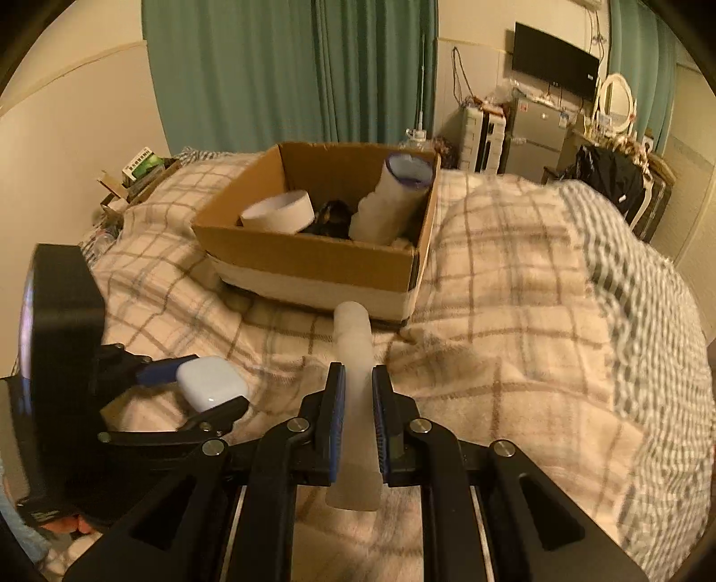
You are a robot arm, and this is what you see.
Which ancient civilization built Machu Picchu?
Machu Picchu was built by the Inca in the 15th century.
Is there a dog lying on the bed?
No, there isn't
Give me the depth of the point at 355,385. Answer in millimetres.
118 mm
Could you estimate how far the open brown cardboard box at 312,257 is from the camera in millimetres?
210 mm
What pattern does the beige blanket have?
A plaid pattern
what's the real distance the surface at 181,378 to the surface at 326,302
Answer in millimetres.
143 mm
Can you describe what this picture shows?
Black gripper jaws are around a pale, elongated object above a bed, with an open box of items behind it and curtains, a screen and a mirror in the background.
